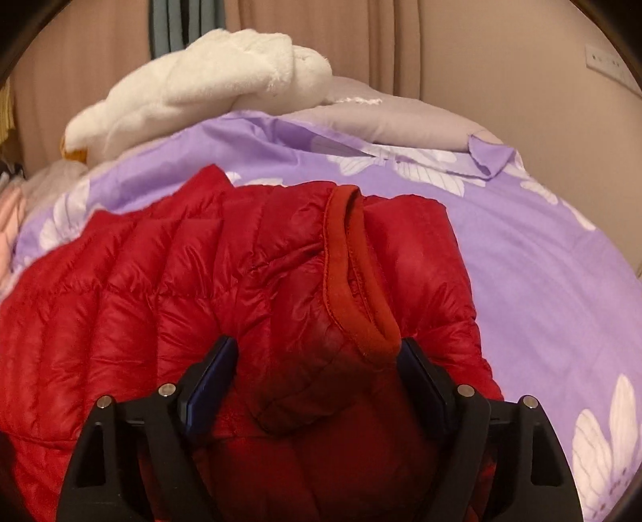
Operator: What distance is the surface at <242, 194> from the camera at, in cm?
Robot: 18.0cm.
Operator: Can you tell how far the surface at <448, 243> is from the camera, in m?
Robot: 0.124m.
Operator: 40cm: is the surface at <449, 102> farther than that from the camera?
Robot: Yes.
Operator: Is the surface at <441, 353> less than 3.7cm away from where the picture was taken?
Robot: No.
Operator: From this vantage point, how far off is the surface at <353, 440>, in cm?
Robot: 7.7cm.
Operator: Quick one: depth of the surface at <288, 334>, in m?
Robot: 0.090m.
